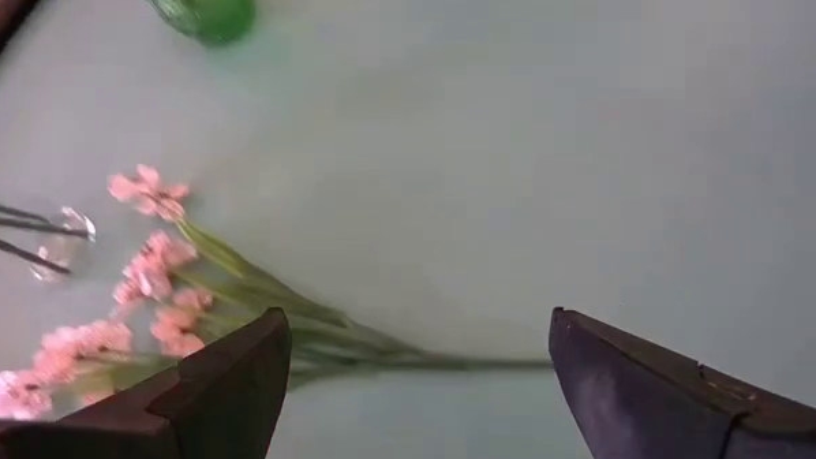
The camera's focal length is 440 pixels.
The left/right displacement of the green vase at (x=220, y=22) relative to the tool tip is 13 cm to the left.
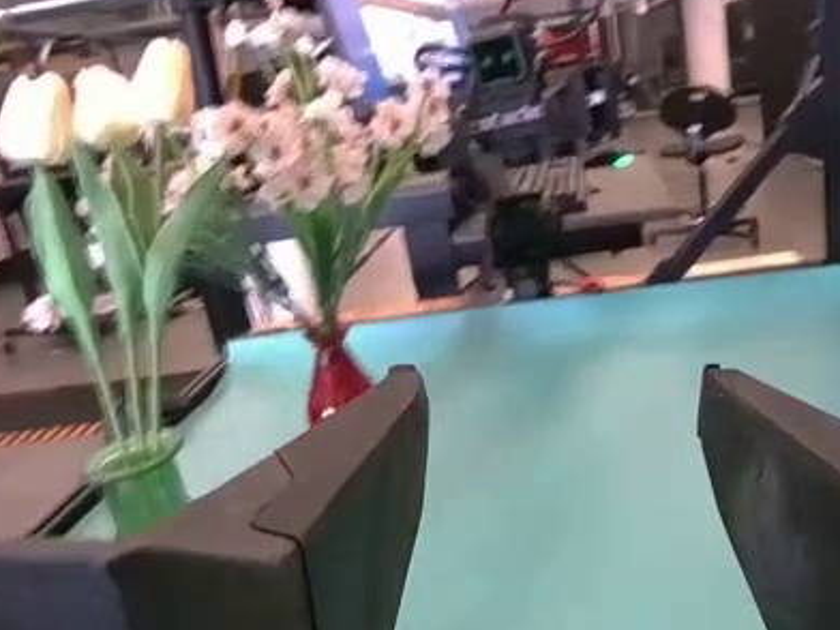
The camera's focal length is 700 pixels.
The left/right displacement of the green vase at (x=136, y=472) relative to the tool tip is 20 cm to the left.
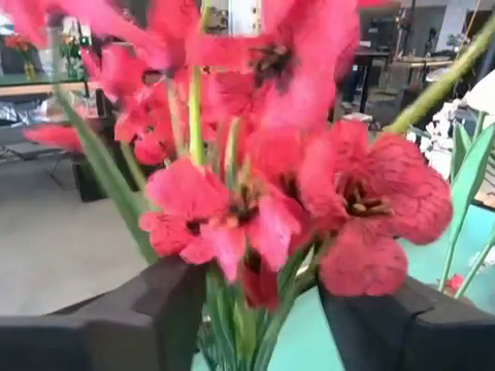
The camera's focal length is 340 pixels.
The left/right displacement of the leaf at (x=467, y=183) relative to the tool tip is 19 cm to the right.
